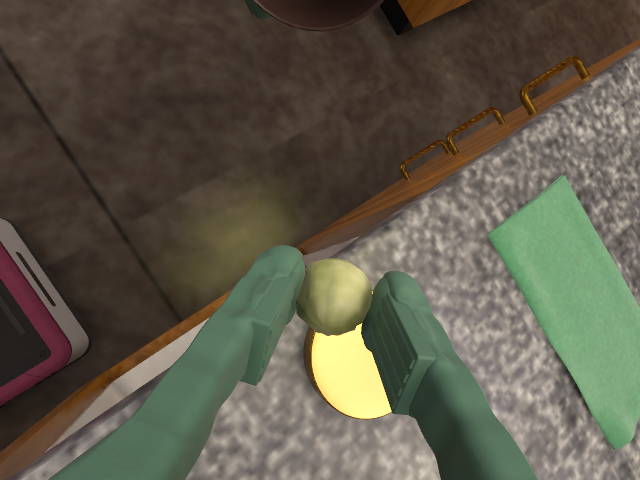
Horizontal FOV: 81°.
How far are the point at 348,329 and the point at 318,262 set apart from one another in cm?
2.5

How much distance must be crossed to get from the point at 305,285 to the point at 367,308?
0.075 feet

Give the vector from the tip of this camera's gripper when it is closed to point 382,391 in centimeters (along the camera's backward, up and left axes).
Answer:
(-9.6, -7.3, -3.3)

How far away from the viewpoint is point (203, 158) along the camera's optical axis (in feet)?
3.675

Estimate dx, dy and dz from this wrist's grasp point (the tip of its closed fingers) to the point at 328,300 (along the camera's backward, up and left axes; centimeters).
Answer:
(1.4, 0.0, 0.2)

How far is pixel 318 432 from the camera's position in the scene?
230 mm

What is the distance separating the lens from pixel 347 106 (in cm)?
129.5

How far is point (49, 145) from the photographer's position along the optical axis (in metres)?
0.999

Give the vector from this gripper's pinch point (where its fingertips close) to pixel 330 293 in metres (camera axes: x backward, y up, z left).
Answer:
(0.014, 0.003, 0.002)

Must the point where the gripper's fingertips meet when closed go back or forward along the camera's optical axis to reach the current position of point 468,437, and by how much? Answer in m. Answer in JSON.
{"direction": "back", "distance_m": 0.054}

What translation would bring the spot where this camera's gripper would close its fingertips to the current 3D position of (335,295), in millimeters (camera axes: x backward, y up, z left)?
(15, 2, 0)

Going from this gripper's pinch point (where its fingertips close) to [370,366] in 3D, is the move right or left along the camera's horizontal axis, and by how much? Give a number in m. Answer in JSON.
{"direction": "right", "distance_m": 0.026}

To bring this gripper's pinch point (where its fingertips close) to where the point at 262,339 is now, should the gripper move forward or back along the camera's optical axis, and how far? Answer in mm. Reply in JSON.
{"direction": "back", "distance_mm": 39}

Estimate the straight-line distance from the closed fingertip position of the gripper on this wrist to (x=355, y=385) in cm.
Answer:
11.4

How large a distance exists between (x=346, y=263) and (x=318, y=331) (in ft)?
0.082

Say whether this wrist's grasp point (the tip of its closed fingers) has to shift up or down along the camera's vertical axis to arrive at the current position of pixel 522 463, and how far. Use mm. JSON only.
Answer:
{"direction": "down", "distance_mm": 25}

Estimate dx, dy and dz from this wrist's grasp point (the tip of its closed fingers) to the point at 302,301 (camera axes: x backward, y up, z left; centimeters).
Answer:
(1.0, -0.1, 1.1)

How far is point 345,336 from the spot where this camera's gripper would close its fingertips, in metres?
0.101

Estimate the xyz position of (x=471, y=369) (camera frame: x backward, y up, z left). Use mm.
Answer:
(-269, -93, -109)

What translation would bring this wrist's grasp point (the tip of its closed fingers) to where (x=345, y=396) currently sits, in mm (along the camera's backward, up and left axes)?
(-88, -73, -10)
